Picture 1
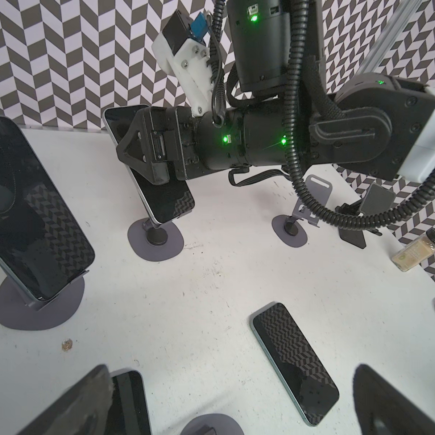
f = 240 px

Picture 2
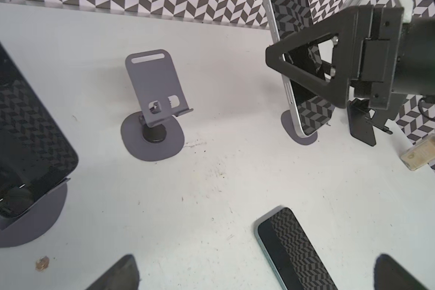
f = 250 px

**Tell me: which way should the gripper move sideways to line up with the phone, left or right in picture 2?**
Right

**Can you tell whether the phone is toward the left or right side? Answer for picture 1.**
Right

